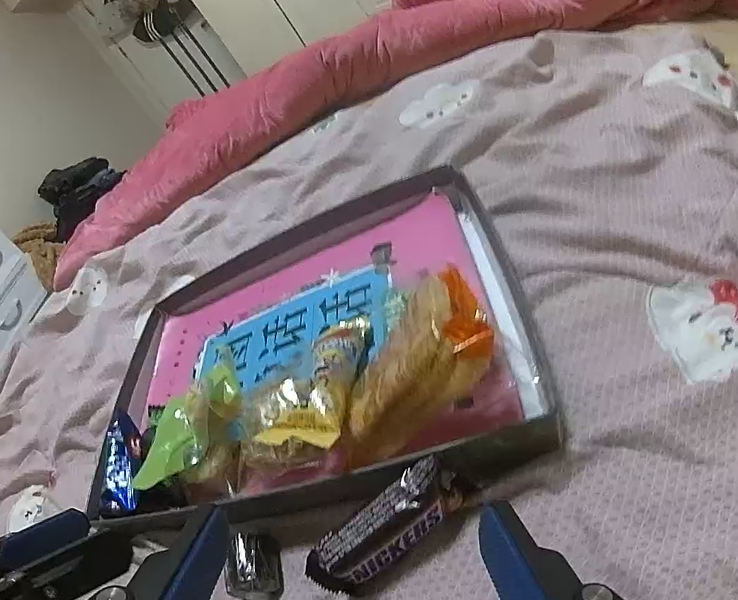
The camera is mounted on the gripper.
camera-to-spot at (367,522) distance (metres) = 0.156
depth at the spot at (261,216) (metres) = 0.460
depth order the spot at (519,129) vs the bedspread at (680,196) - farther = spot at (519,129)
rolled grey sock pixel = No rolled grey sock in view
